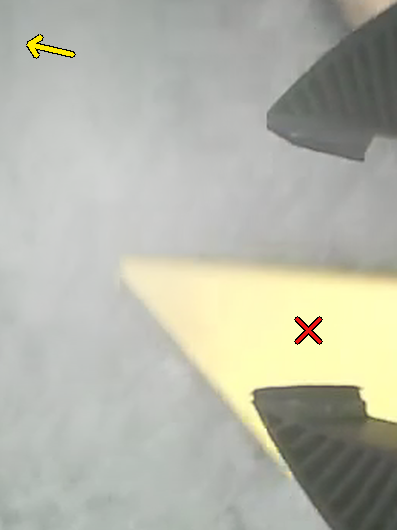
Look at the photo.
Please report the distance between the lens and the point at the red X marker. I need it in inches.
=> 6.1 in
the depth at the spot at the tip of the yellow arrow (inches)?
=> 5.4 in
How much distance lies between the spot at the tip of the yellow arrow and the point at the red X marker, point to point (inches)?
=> 3.3 in
